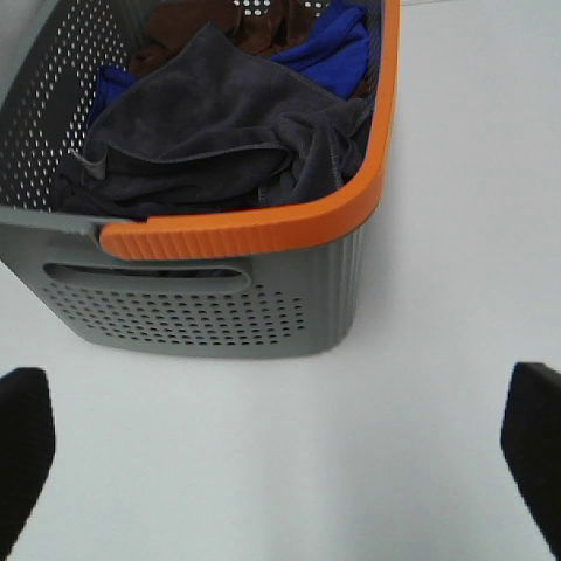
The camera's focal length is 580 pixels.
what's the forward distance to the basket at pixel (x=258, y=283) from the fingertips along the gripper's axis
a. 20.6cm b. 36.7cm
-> a
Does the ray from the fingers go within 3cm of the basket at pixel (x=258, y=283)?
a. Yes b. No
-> b
